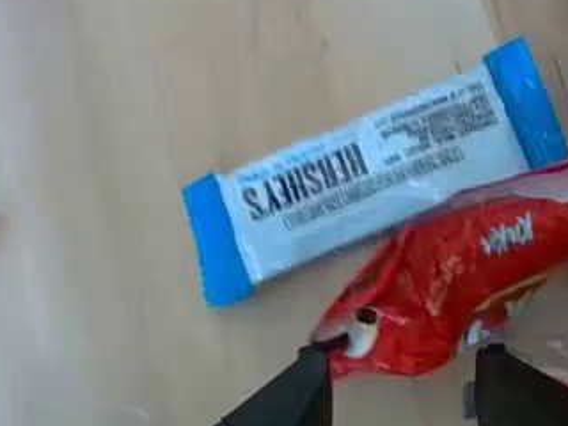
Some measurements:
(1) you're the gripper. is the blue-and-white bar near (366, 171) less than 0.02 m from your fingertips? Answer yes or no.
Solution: no
